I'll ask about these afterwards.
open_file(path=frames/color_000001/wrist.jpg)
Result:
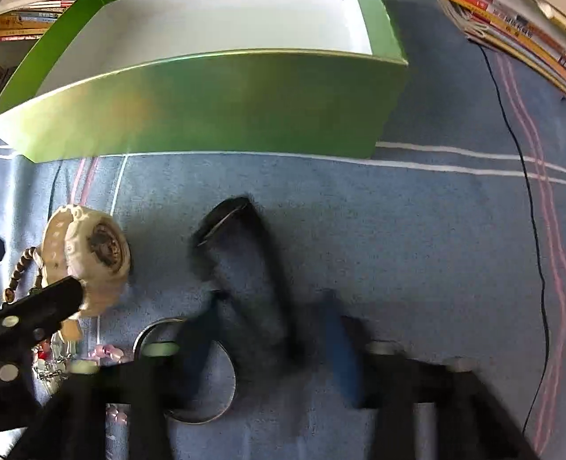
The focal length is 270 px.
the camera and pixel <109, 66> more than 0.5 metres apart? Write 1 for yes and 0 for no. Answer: 0
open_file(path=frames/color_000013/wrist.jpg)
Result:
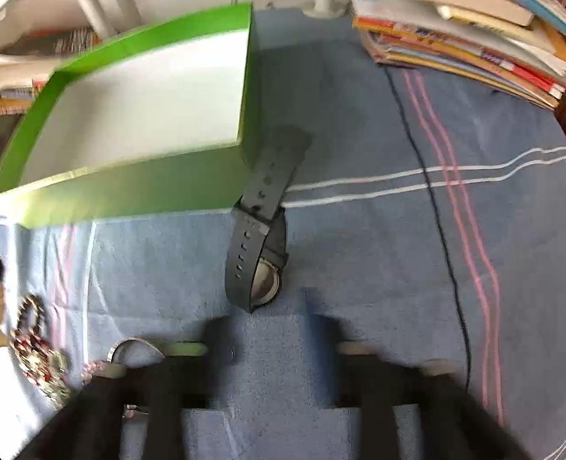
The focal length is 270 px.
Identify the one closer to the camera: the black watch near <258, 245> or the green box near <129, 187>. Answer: black watch
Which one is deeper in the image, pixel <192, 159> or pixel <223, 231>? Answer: pixel <223, 231>
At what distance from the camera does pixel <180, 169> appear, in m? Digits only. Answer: 0.149
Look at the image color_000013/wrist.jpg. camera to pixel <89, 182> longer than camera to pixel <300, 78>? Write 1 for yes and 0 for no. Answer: 0
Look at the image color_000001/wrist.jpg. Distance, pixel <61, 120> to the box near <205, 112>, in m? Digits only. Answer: 0.095
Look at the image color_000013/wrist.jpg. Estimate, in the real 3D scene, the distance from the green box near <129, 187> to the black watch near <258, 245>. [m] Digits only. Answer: 0.106
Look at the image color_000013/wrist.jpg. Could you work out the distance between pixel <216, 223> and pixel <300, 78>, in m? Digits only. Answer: 0.172
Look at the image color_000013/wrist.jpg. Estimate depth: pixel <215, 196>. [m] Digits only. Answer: 0.185
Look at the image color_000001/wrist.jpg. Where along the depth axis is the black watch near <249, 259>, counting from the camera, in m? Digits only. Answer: 0.139
